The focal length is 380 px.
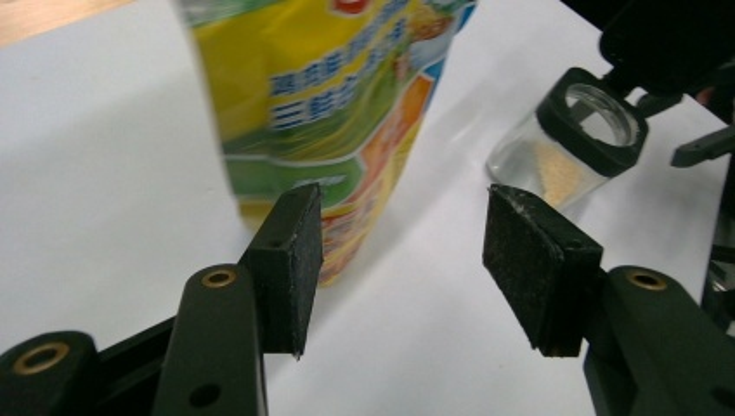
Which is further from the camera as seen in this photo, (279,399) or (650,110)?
(650,110)

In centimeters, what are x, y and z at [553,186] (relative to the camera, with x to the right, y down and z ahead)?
(14.0, -1.6, 28.2)

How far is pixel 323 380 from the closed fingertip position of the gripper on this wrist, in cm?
13.8

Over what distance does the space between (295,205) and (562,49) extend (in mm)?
470

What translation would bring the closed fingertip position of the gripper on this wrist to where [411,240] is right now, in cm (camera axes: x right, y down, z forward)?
(2.1, 2.1, 15.4)

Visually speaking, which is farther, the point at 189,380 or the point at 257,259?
the point at 257,259

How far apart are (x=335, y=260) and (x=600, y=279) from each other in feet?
0.444

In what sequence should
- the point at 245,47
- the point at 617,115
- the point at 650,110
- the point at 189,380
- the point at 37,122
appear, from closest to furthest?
the point at 189,380, the point at 245,47, the point at 37,122, the point at 617,115, the point at 650,110

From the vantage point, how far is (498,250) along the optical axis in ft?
0.322

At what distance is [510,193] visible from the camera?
0.315 feet

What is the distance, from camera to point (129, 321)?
7.60 inches

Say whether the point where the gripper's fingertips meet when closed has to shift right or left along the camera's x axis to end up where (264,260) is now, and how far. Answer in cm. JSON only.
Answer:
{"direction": "left", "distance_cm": 3.0}

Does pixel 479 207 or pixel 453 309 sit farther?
pixel 479 207

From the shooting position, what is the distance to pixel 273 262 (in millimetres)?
73

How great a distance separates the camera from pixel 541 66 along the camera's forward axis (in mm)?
413

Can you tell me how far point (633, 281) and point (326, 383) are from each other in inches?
6.98

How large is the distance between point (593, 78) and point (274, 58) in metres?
0.287

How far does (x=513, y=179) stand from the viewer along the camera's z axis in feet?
0.991

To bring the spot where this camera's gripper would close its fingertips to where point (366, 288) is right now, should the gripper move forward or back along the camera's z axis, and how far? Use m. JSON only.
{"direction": "forward", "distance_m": 0.128}

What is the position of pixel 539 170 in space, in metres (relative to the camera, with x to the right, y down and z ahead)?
(0.129, -0.028, 0.280)

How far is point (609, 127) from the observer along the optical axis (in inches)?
10.86

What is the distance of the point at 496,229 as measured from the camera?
0.099m

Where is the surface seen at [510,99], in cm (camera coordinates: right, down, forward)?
(14.2, -10.8, 37.2)

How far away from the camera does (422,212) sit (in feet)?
0.917

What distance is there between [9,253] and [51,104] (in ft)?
0.323

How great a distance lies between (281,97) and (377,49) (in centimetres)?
3.4

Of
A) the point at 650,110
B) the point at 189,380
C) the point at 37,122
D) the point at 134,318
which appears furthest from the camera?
the point at 650,110
